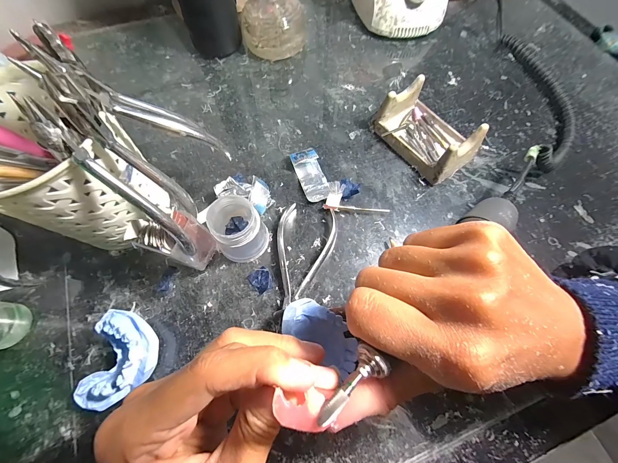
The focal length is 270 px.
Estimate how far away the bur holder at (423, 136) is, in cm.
27.5
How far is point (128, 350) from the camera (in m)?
0.181
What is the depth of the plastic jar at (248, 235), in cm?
22.5
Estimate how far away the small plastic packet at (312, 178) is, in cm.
26.9
